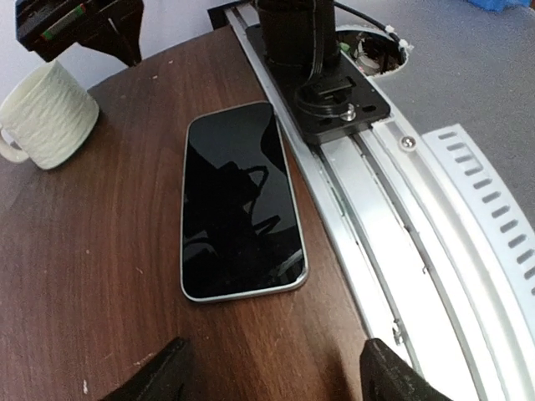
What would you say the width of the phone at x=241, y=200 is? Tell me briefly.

2.9 inches or so.

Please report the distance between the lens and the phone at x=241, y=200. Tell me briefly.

The phone at x=241, y=200 sits about 6.8 inches away.

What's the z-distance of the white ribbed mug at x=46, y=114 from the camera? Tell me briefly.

It's roughly 7.6 inches from the lens.

